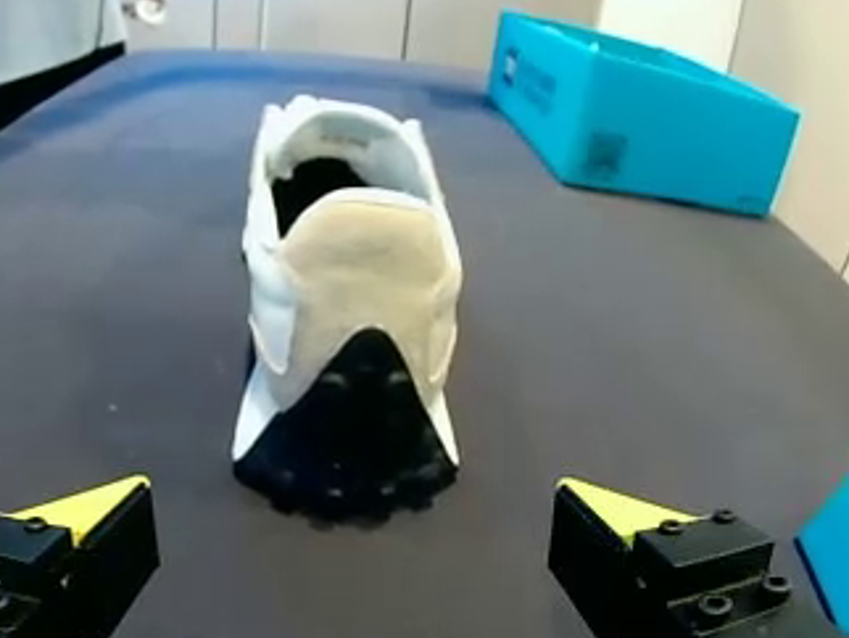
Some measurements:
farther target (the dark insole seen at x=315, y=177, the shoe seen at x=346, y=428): dark insole
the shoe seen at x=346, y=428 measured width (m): 0.070
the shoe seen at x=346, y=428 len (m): 0.170
